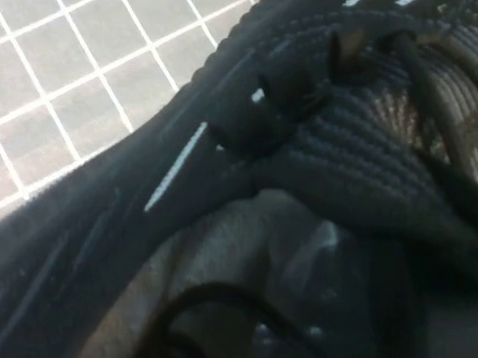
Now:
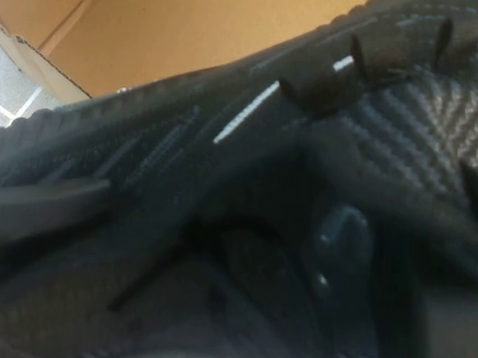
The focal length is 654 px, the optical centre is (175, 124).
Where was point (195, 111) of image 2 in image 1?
moved
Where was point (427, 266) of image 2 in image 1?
on the gripper
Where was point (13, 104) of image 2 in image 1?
out of view
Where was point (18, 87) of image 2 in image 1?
out of view
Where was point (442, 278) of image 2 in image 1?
on the gripper
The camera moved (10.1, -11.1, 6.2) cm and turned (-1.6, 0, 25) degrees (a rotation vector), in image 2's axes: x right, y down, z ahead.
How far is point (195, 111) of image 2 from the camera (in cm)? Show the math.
In image 1: it moved, so can't triangulate
Estimated depth ≈ 11.5 cm
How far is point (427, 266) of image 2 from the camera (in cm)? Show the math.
In image 1: it moves with the camera, so can't triangulate
Estimated depth ≈ 9.3 cm
